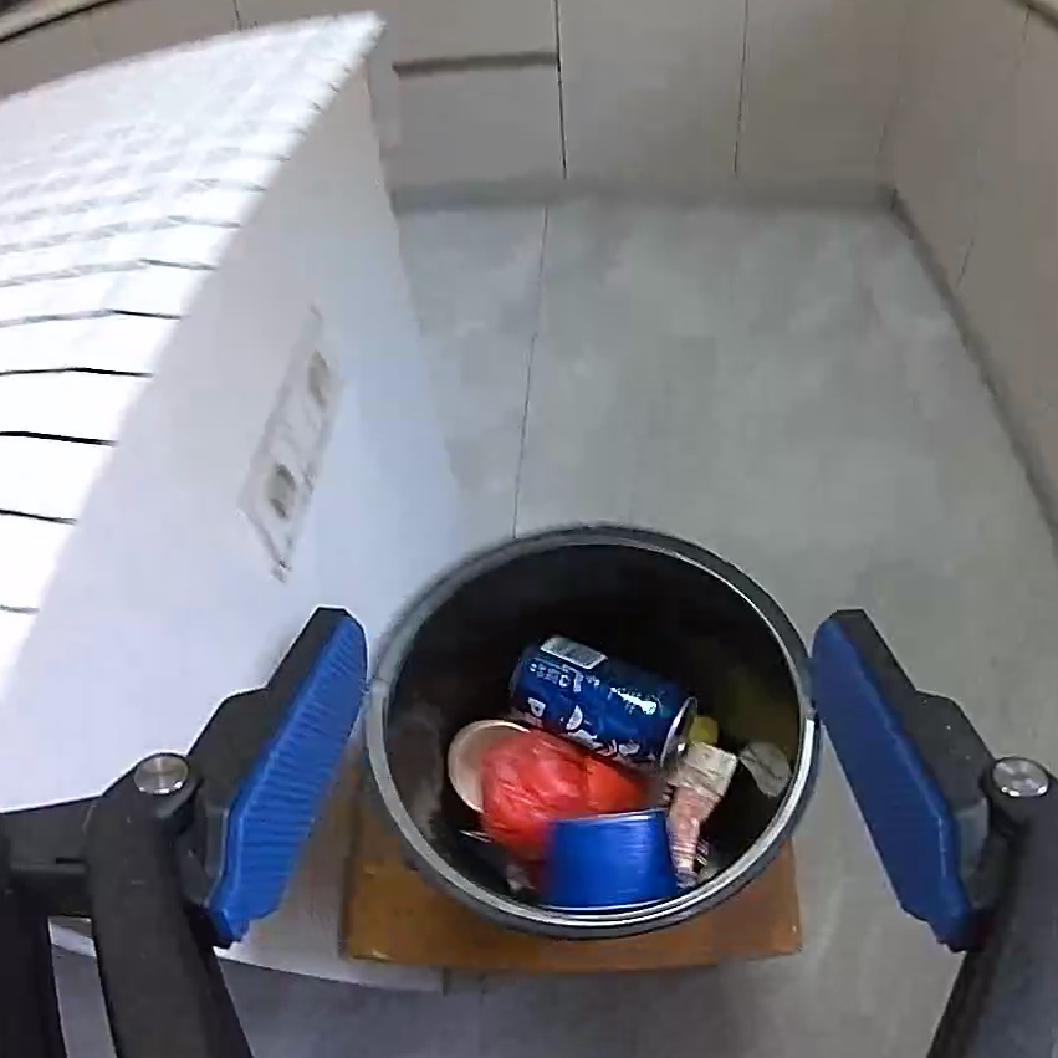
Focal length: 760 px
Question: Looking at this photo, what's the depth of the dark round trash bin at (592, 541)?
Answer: 17.4 inches

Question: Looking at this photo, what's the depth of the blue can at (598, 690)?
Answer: 18.2 inches

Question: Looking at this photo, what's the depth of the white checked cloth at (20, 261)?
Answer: 13.4 inches

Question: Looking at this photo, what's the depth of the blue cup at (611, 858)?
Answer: 14.6 inches

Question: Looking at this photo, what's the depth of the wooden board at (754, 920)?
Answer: 19.2 inches

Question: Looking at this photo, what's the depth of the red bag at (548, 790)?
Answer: 16.7 inches

